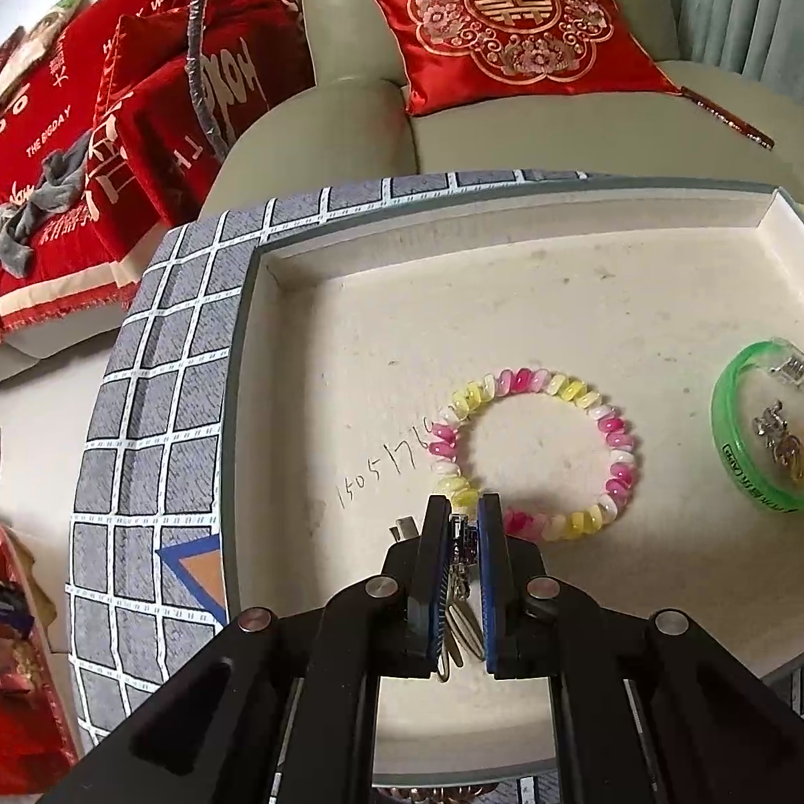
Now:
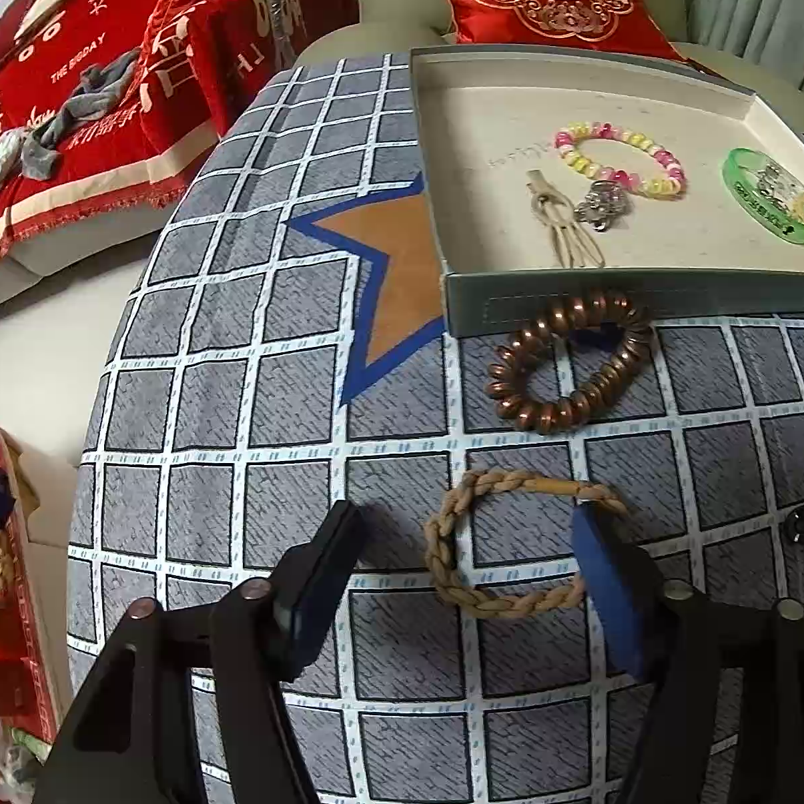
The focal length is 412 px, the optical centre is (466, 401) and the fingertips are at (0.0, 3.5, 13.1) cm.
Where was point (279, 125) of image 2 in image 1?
[152, 350]
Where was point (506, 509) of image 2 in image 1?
out of view
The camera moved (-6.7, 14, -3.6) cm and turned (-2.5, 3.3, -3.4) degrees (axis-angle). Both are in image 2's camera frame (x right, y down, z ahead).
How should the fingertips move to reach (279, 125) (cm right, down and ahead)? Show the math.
In image 1: (152, 350)
Lens distortion: too large to triangulate
Depth ≈ 21.3 cm
Right of the camera ≈ -12.7 cm
Down from the camera ≈ -18.9 cm
Offset = (right, down, depth) - fingertips = (-12.7, -18.9, 21.3) - (0.0, 3.5, 13.1) = (-12.7, -22.4, 8.2) cm
Would the fingertips close on that exact spot? no
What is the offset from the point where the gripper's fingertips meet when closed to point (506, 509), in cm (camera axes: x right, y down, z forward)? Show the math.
In image 1: out of view, so can't triangulate
Depth ≈ 12.5 cm
Right of the camera ≈ 1.3 cm
Down from the camera ≈ 3.4 cm
Offset = (right, down, depth) - fingertips = (1.3, 3.4, 12.5) - (0.0, 3.5, 13.1) = (1.3, -0.1, -0.6) cm
Would the fingertips close on that exact spot? yes
